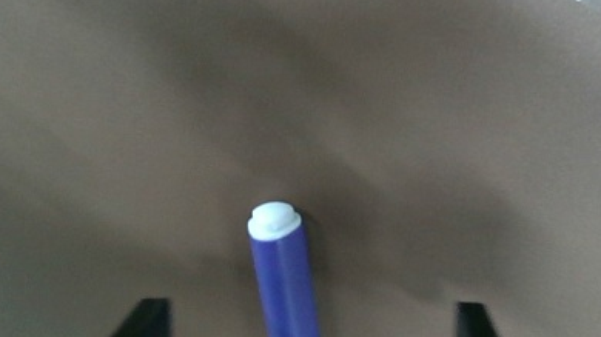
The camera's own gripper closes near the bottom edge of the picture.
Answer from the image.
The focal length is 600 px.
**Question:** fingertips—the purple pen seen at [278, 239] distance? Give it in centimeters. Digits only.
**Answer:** 2.9

